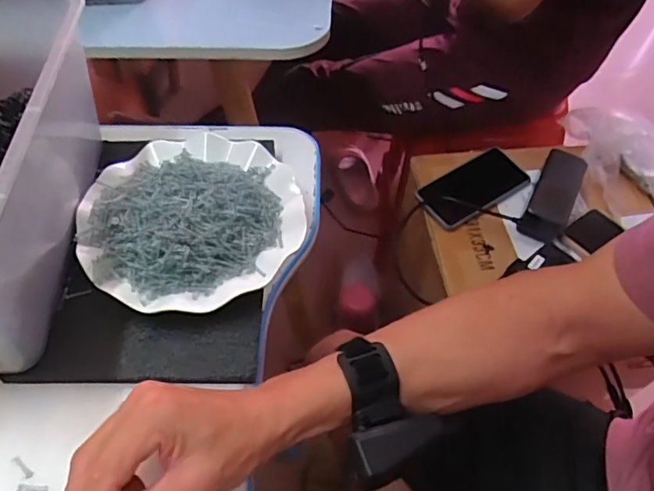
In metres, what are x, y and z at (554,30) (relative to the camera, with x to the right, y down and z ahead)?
(0.306, -0.290, 0.728)

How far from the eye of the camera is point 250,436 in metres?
0.324

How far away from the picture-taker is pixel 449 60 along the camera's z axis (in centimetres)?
76.1

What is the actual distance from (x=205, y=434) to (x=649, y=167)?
705mm

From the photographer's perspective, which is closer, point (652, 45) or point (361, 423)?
point (361, 423)

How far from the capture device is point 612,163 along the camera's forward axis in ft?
2.541

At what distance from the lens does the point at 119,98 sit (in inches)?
46.85

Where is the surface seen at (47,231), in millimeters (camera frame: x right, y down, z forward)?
(-227, -11, 439)

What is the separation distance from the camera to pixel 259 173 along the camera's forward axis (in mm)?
489

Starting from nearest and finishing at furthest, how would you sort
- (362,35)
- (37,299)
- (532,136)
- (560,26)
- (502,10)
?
(37,299)
(502,10)
(560,26)
(532,136)
(362,35)

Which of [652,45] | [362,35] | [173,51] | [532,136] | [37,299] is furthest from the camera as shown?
[652,45]

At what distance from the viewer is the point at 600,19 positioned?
0.742 meters

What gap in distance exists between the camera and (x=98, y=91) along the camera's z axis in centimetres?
114.1

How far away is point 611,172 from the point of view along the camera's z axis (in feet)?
2.561

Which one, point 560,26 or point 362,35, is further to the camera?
point 362,35

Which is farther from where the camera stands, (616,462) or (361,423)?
(616,462)

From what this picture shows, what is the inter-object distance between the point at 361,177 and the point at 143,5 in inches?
35.40

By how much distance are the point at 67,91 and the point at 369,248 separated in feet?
2.559

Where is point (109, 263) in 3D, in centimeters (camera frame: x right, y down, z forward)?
(-17.0, 1.4, 42.3)

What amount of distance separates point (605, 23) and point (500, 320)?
0.575 m

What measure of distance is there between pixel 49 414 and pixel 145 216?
16.1 centimetres

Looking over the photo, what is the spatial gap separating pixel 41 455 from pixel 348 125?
727 millimetres

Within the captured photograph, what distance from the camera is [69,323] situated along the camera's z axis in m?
0.423
